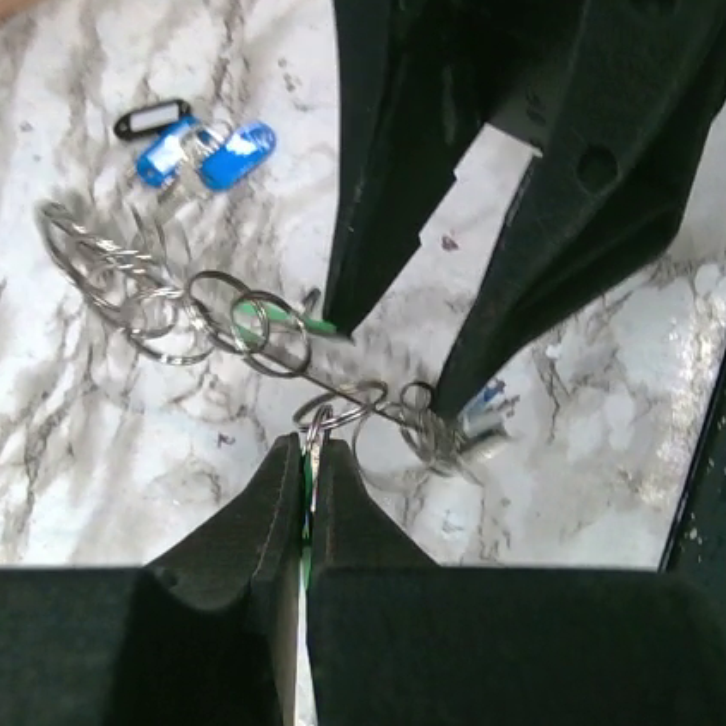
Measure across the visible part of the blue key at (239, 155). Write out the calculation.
Actual size ~ 4.9 cm
Opposite edges: (207, 186), (269, 127)
Apparent size = sqrt((269 - 207)**2 + (186 - 127)**2) = 86 px
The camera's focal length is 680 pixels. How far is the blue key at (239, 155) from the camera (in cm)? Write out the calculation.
Distance = focal length * actual size / apparent size = 680 * 4.9 / 86 = 38.7 cm
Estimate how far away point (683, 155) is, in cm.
14.4
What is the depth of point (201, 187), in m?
0.382
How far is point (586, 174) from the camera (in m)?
0.131
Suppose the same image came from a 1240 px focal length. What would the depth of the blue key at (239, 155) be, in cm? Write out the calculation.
Distance = focal length * actual size / apparent size = 1240 * 4.9 / 86 = 70.7 cm
